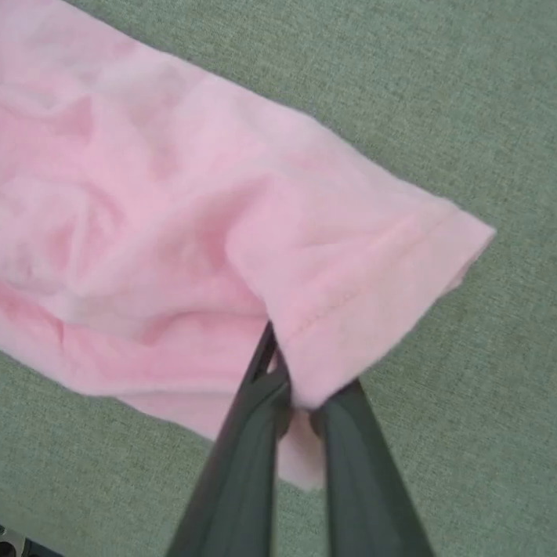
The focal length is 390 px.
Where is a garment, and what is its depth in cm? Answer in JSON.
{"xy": [113, 207], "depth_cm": 14.4}
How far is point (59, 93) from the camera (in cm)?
15.9
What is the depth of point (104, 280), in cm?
13.6
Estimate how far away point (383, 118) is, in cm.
18.0
